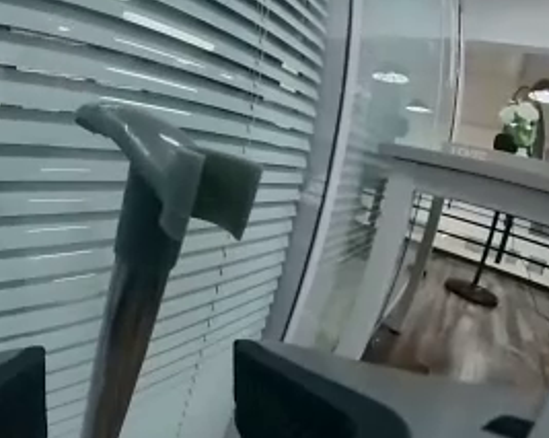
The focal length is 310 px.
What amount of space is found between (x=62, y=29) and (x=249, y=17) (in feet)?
0.617

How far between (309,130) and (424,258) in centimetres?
117.9

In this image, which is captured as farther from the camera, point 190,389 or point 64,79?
point 190,389

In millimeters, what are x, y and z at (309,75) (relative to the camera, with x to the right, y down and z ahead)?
(52, -178, 389)

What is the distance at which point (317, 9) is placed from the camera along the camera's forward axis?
37.2 cm

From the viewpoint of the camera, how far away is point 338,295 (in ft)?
2.295

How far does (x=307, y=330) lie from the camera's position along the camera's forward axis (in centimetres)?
62.0

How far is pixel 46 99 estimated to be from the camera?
0.453ft

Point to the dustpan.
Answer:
(124, 284)

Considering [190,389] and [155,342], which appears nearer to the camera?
[155,342]

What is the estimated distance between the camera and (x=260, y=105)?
12.50 inches

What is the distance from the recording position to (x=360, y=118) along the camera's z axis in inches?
20.78

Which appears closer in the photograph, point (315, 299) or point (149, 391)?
point (149, 391)

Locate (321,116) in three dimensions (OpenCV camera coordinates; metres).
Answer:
(0.067, -0.134, 0.423)

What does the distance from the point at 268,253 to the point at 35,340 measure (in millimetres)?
296

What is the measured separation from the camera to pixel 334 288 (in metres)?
0.674

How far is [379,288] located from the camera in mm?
637

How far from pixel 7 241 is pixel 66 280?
5.5 cm
